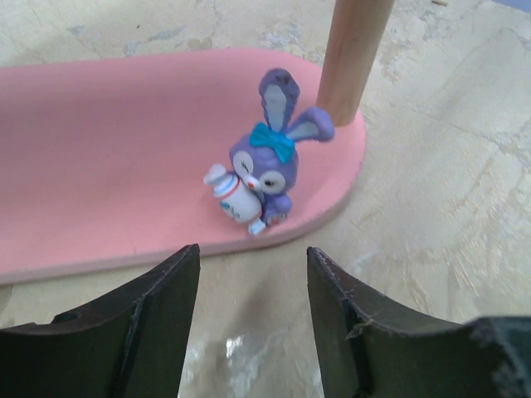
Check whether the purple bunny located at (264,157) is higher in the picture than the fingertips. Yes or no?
Yes.

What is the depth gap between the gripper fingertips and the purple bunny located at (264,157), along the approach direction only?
The fingertips would come level with the purple bunny located at (264,157) after a forward move of 1.4 inches.

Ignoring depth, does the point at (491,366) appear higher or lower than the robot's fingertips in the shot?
The point at (491,366) is lower in the shot.

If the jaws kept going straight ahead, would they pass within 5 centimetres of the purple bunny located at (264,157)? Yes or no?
yes

